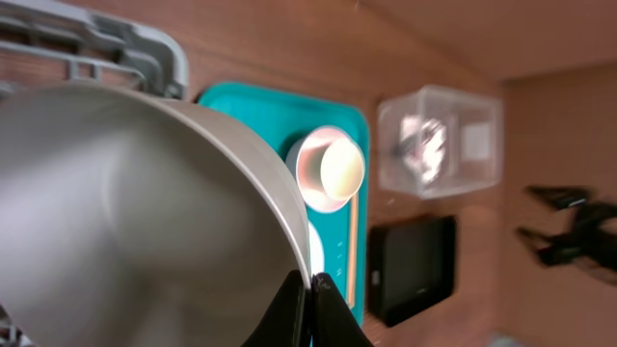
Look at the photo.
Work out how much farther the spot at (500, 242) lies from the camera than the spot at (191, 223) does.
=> Something like 804 mm.
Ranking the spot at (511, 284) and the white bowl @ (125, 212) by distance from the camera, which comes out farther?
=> The spot at (511, 284) is further.
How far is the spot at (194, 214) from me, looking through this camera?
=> Roughly 159 mm from the viewpoint.
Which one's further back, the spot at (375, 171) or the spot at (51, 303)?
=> the spot at (375, 171)
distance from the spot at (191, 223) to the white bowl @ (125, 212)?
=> Around 32 mm.
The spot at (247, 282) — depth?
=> 156 mm or so.
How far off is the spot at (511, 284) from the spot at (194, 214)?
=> About 1080 mm.
